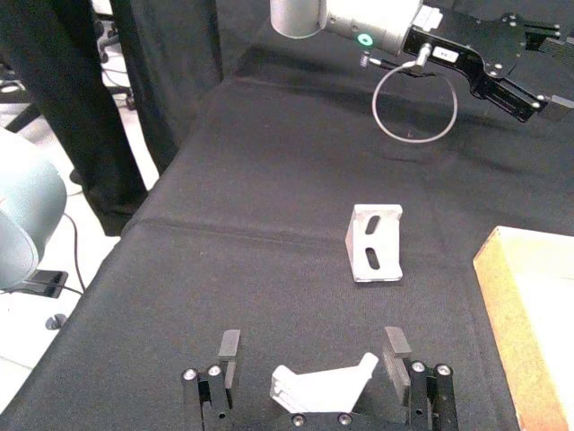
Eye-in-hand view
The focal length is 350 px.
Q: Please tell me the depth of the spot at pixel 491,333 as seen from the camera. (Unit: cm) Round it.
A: 24 cm
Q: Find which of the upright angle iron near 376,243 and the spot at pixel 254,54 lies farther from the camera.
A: the spot at pixel 254,54
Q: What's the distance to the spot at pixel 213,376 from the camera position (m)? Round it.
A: 0.13 m
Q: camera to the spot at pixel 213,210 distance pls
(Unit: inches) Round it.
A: 12 in
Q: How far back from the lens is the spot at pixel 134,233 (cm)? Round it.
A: 27 cm
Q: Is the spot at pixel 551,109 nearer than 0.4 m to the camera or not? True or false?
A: true
